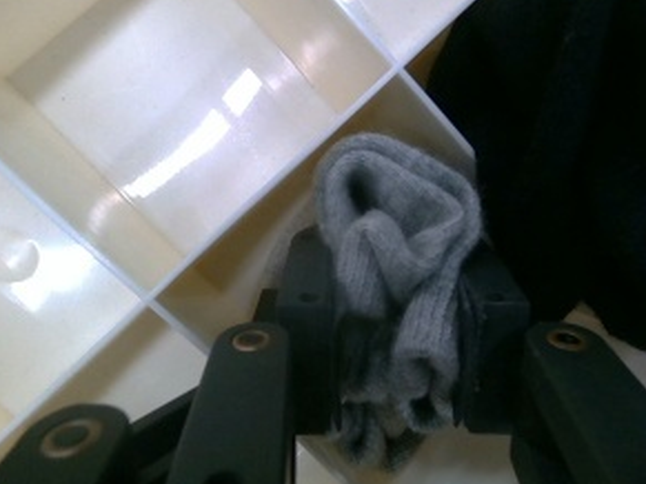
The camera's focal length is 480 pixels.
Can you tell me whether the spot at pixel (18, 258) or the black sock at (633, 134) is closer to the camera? The black sock at (633, 134)
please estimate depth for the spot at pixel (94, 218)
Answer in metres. 0.092 metres
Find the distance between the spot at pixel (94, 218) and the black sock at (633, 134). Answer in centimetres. 9.2 centimetres
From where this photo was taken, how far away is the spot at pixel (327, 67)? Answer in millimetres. 115 millimetres
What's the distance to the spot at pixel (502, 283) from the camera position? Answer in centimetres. 7.8 centimetres
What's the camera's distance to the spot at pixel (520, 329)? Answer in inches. 2.9 inches
